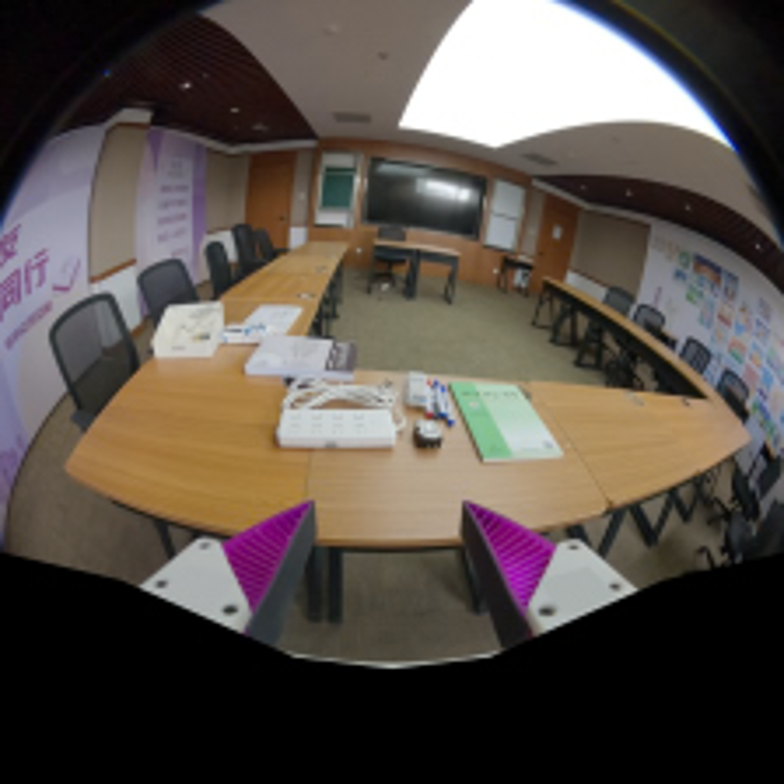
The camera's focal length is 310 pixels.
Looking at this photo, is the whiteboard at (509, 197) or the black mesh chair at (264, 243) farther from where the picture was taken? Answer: the whiteboard
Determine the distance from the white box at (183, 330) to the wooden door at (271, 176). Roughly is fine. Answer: 217 in
